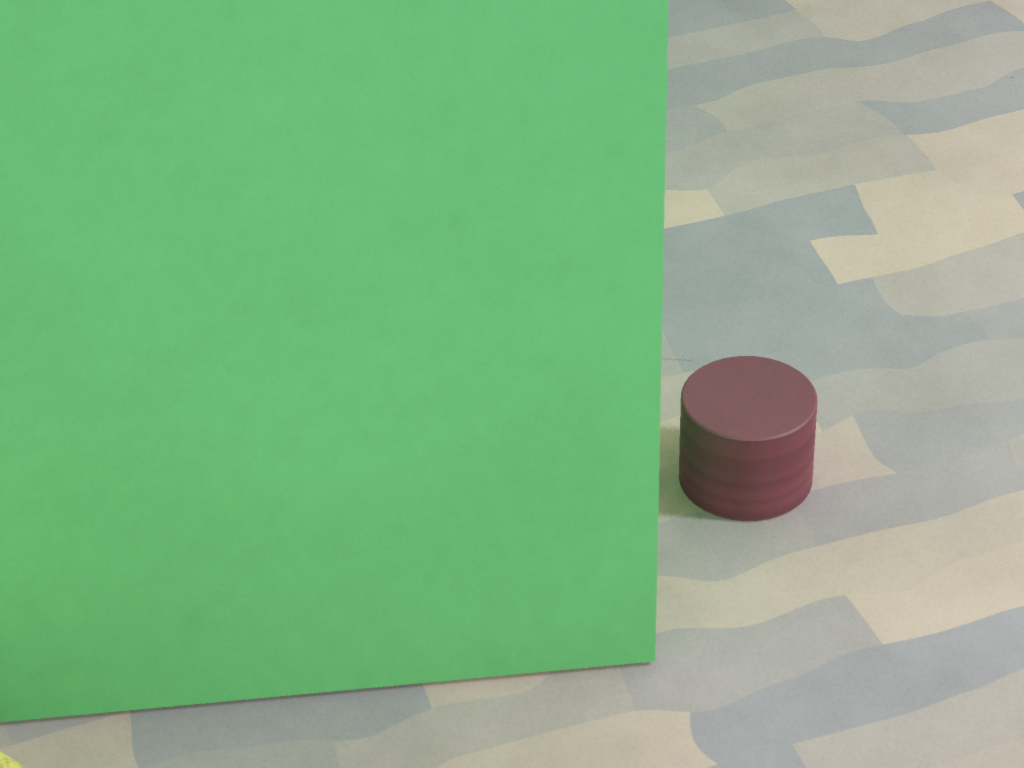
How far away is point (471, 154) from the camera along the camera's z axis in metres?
0.56

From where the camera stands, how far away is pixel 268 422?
0.59 metres

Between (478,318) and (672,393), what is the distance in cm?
15.3

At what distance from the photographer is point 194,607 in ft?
2.05

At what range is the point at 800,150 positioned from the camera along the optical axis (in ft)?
2.67

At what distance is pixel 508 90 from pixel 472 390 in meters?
0.07

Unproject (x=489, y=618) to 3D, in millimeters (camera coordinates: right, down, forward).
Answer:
(-5, 52, 636)

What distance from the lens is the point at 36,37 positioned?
531 millimetres

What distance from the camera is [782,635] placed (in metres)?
0.66

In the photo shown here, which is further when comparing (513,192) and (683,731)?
(683,731)

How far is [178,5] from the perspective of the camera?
0.53 metres

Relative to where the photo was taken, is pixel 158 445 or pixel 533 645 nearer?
pixel 158 445

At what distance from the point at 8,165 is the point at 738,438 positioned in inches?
8.01

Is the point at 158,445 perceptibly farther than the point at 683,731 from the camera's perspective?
No

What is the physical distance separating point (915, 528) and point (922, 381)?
58 millimetres

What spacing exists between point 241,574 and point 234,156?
108mm

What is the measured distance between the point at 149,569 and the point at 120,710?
43mm

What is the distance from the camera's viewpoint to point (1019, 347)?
741 mm

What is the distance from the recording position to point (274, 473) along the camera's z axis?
60.3cm

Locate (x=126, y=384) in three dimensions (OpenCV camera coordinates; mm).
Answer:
(-79, 0, 584)

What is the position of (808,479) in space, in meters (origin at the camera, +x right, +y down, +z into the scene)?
(0.072, 0.023, 0.692)
